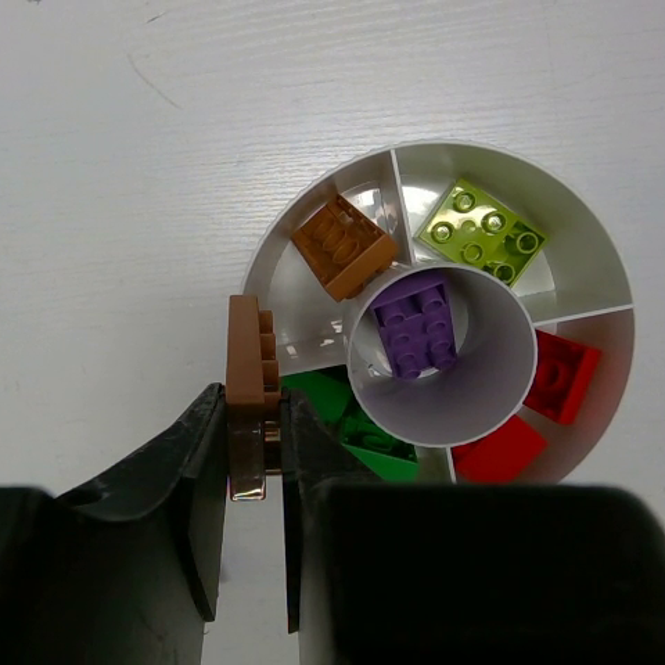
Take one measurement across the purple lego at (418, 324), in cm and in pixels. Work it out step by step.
Real span ≈ 3.0 cm
Endpoints: (381, 336), (449, 315)
Span in pixels = √((449 − 381)² + (336 − 315)²) = 71 px
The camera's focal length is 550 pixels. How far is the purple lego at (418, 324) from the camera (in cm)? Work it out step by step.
Depth = focal length × real span ÷ span in pixels = 550 × 3.0 ÷ 71 = 23.2 cm
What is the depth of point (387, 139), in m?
0.282
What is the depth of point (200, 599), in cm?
8.6
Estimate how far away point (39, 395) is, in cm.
32.9
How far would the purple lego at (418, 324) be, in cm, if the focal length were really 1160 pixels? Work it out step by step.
Depth = focal length × real span ÷ span in pixels = 1160 × 3.0 ÷ 71 = 49.0 cm
